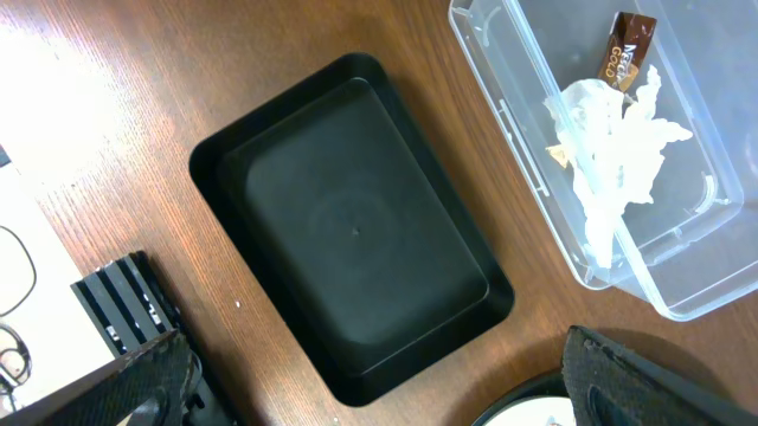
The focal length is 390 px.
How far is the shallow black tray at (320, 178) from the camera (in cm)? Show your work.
Physical size ≈ 28.0 cm
Edges: (273, 100), (433, 361)
Size in the image = √((433 - 273)² + (361 - 100)²) = 306 px
Distance from the camera = focal length × physical size / size in the image = 390 × 28.0 / 306 = 35.7 cm
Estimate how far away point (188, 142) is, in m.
0.357
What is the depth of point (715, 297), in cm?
28.9
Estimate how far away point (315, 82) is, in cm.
33.5
